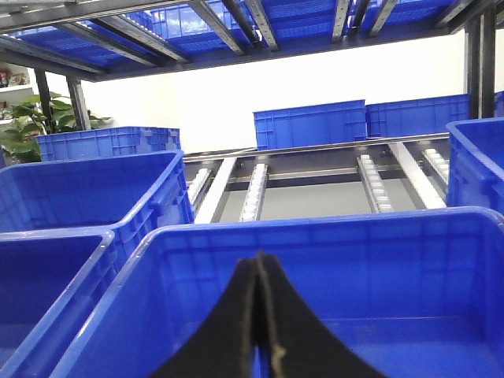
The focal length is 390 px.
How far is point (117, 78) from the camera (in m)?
2.259
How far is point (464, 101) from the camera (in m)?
1.827
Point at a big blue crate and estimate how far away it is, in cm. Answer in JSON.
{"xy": [326, 124], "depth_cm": 151.5}
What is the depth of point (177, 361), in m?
0.066
